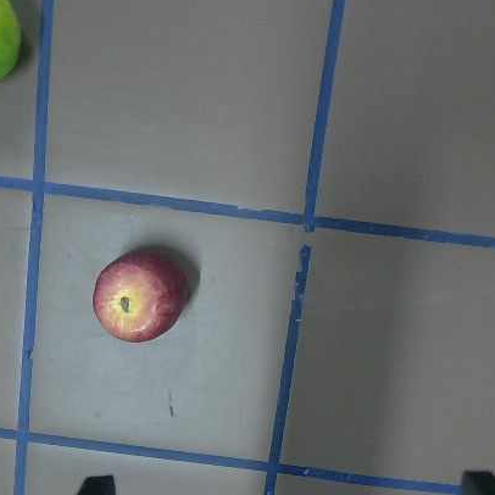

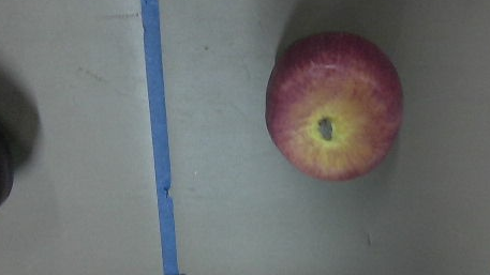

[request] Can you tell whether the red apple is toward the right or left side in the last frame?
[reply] right
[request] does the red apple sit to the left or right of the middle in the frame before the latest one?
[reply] left
